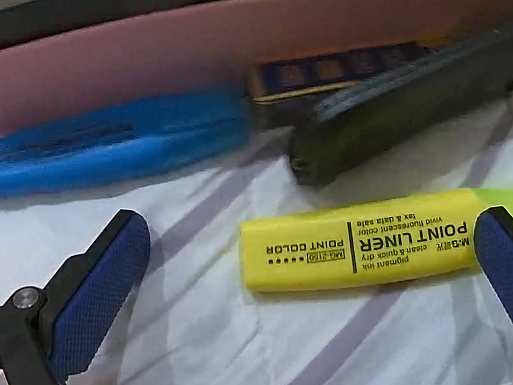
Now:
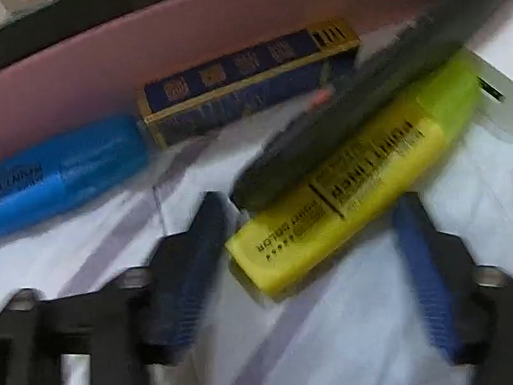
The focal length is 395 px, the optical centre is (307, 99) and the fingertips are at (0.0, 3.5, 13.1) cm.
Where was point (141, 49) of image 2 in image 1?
[260, 30]
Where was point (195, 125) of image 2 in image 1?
[298, 113]
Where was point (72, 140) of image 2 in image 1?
[170, 105]
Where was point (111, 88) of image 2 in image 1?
[219, 62]
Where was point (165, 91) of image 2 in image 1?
[280, 76]
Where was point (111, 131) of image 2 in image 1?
[215, 104]
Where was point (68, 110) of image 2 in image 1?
[174, 74]
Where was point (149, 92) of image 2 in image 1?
[263, 74]
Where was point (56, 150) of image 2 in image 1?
[151, 113]
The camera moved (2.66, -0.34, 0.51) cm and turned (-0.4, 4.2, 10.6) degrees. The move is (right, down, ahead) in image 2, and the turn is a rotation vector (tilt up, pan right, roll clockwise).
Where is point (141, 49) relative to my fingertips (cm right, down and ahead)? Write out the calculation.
Match in image 1: (260, 30)
Lens distortion: too large to triangulate
Depth ~ 11.1 cm
Right of the camera ~ -5.0 cm
Down from the camera ~ -1.5 cm
Offset = (right, down, depth) - fingertips = (-5.0, -1.5, 11.1) - (0.0, 3.5, 13.1) = (-5.0, -5.0, -2.0) cm
Between the fingers? no
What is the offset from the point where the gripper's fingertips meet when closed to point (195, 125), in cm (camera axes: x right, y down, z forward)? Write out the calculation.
Match in image 1: (298, 113)
Lens distortion: small
With the camera's turn undone = (298, 113) rotated by (0.4, -4.2, -10.6) degrees = (272, 114)
Disparity in x = 272 - 195 = 77 px
Pixels from centre = 272 - 307 = -35 px
Depth = (focal length * move right - pixels from centre * move ahead) / disparity = (395 * 2.66 - (-35) * 0.51) / 77 = (1050.7 - (-17.85)) / 77 = 1068.55 / 77 = 13.9 cm
Right of the camera ~ -4.1 cm
Down from the camera ~ 0.9 cm
Offset = (right, down, depth) - fingertips = (-4.1, 0.9, 13.9) - (0.0, 3.5, 13.1) = (-4.1, -2.6, 0.8) cm
Between the fingers? no
